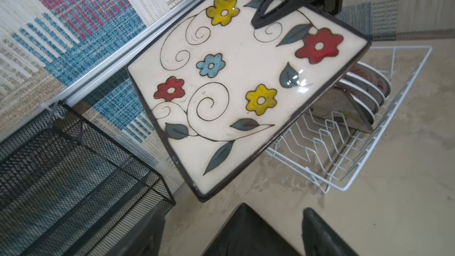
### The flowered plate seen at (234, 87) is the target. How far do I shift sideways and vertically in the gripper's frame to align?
Right: 0.1 cm, then up: 3.0 cm

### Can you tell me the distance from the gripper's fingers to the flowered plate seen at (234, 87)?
12.4 cm

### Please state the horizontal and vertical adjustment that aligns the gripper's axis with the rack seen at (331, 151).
Right: 23.2 cm, then down: 16.6 cm

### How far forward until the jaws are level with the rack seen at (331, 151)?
27.7 cm

